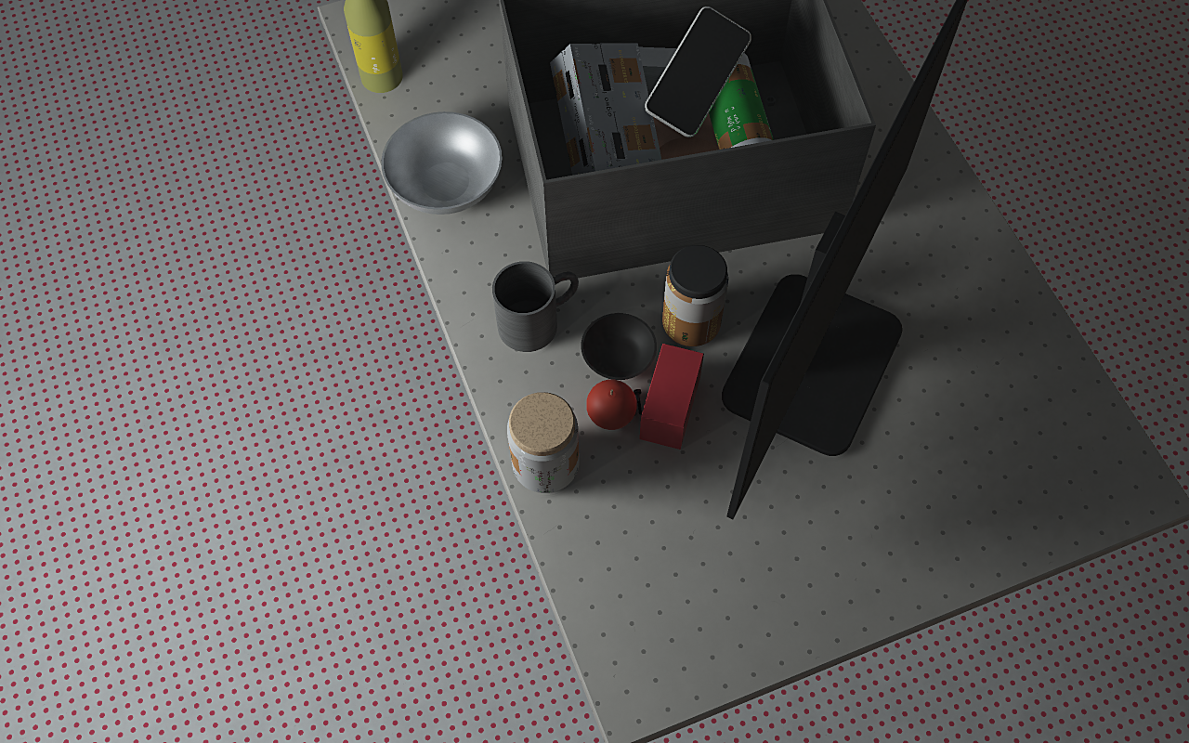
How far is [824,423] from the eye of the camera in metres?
1.540

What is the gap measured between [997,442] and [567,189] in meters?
0.607

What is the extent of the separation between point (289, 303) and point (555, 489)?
1.177m

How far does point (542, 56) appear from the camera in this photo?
1.699 metres

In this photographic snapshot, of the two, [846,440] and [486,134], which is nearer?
[846,440]

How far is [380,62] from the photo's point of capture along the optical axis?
1.737m

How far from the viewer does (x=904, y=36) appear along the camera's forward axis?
2.811m

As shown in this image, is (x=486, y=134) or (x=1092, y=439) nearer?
(x=1092, y=439)

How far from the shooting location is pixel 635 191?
1504 mm

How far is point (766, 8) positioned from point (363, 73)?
22.25 inches

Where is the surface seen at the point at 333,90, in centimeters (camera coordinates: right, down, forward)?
(-57.0, -61.2, 274.5)

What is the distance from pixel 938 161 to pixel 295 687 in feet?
4.431

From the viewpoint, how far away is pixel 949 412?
1557mm

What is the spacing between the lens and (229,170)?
2.648m

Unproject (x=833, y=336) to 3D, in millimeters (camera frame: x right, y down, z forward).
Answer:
(303, -44, 1596)

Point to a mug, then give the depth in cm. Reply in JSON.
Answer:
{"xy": [528, 296], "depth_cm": 162.1}

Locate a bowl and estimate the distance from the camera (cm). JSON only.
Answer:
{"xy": [441, 162], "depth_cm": 173.0}

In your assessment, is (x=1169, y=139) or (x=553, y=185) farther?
(x=1169, y=139)

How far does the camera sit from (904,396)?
1568 millimetres
